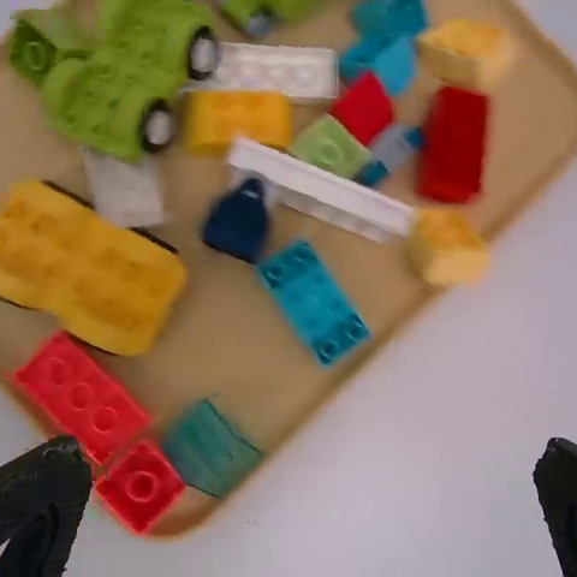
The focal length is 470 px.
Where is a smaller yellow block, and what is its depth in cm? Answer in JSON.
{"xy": [235, 119], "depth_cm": 25.5}
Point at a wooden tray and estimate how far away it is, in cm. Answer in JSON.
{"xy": [262, 374], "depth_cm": 25.5}
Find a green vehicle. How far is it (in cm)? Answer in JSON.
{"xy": [131, 91], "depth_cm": 23.0}
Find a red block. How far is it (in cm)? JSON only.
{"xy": [81, 397], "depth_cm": 22.9}
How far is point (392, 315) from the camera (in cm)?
27.0
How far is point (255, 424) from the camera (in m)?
0.251
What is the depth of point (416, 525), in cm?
25.7
